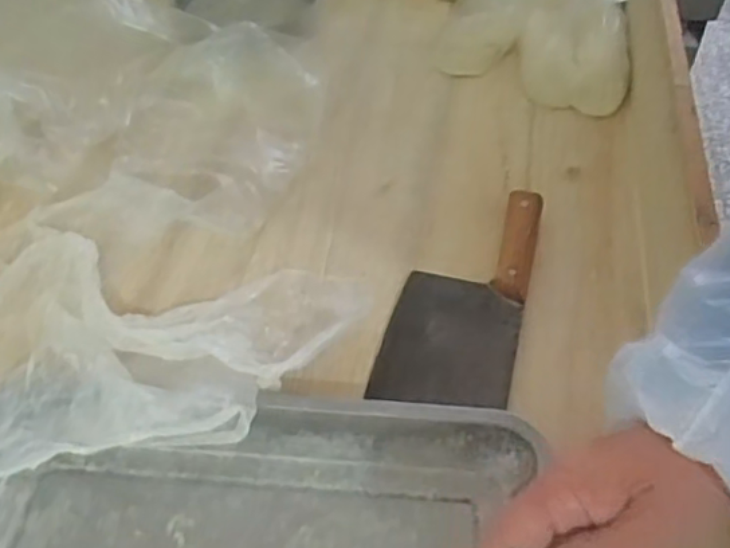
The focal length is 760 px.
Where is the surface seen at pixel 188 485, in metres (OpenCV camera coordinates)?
(-0.118, 0.143, 0.539)

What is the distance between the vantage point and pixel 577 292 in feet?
2.134

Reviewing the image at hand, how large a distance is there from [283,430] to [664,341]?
294 millimetres

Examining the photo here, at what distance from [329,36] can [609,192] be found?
0.355m

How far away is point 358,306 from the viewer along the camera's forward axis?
624 millimetres

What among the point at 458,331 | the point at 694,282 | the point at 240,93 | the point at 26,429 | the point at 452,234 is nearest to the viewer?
the point at 694,282

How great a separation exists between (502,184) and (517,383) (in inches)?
9.00

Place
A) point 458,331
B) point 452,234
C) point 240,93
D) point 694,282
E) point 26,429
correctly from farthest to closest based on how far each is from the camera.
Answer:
point 240,93 > point 452,234 > point 458,331 > point 26,429 > point 694,282

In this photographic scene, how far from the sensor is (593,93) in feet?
2.551

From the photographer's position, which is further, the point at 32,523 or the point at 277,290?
the point at 277,290

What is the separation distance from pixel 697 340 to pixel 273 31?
575mm

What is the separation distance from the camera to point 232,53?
767 millimetres

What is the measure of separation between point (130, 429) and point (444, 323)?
24.7 cm

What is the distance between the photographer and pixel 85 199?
68.8 cm

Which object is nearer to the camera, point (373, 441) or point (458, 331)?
point (373, 441)

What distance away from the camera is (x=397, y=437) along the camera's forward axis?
1.742ft

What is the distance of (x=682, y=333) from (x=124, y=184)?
50.9 cm

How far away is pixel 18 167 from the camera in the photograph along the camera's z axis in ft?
2.260

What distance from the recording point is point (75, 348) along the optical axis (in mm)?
545

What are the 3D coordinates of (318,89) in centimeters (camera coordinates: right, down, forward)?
(-4.5, -18.6, 76.4)

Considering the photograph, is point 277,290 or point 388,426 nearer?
point 388,426

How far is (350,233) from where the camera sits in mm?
699

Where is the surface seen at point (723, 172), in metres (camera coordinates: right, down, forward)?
(0.898, -0.253, 1.821)
